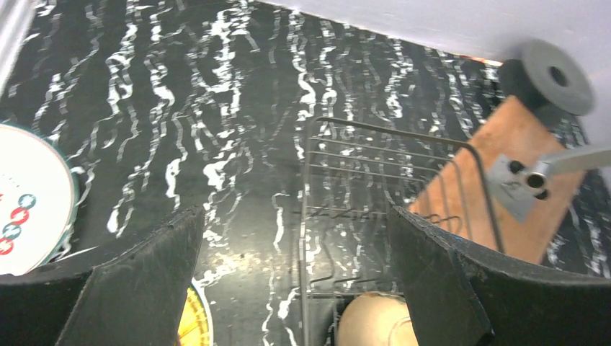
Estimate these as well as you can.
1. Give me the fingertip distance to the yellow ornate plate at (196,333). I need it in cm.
24.8 centimetres.
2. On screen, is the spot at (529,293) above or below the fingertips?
Below.
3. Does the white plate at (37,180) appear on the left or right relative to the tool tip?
Left.
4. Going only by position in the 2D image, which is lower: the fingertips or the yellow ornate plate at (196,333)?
The yellow ornate plate at (196,333).
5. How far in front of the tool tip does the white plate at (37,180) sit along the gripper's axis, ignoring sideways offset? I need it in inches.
5.1 inches.
